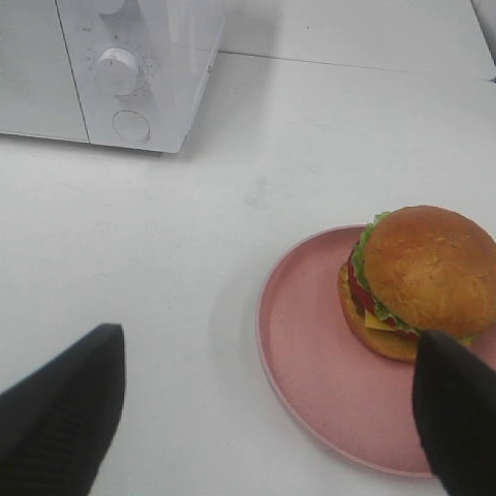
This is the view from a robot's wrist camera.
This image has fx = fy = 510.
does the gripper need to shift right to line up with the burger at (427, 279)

yes

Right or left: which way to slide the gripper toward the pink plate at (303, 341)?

right

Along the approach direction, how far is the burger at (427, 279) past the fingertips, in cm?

19.8

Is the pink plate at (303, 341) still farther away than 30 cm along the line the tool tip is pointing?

no

